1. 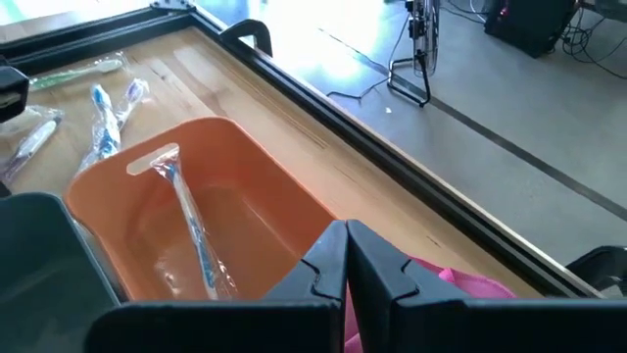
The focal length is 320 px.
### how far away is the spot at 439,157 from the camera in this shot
1.57 meters

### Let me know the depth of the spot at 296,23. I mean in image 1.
2.46 meters

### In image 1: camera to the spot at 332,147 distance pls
0.38 meters

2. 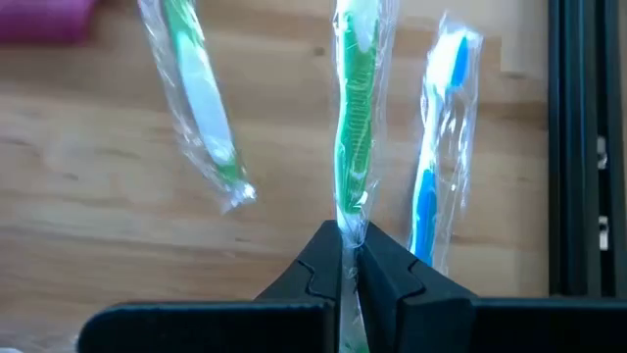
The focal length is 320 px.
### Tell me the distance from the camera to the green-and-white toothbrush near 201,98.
0.14 meters

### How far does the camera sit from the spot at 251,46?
0.15 meters

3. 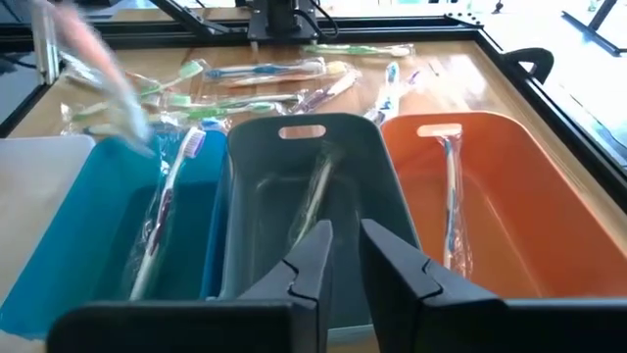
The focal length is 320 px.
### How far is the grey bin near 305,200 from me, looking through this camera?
0.33 meters

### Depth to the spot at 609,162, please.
0.36 meters

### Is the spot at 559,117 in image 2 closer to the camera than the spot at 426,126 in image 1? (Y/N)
Y

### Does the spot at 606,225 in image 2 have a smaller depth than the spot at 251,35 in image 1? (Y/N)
Y

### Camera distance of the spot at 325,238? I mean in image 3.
0.09 meters

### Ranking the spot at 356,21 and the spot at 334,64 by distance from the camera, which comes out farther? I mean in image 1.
The spot at 356,21

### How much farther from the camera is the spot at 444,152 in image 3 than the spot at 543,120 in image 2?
0.17 meters

